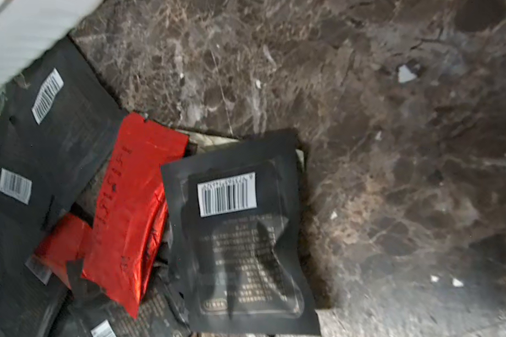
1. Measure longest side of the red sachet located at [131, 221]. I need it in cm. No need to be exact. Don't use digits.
Eleven centimetres
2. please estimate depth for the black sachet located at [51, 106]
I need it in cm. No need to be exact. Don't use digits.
Twenty-five centimetres
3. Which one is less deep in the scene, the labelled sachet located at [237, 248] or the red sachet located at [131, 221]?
The labelled sachet
